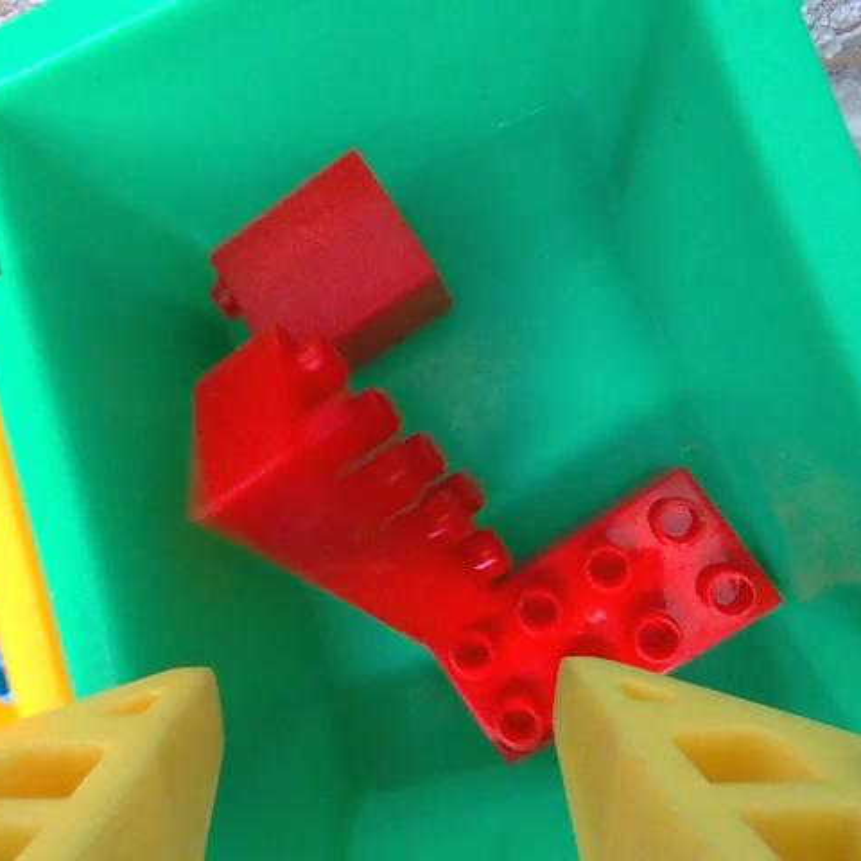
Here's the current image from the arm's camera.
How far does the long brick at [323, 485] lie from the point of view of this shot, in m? Around 0.109 m
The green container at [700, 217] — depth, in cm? Around 11.1 cm
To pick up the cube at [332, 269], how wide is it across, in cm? Around 3.8 cm
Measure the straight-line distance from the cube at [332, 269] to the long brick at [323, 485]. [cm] Around 5.1 cm
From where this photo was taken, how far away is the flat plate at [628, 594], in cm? Around 13.9 cm
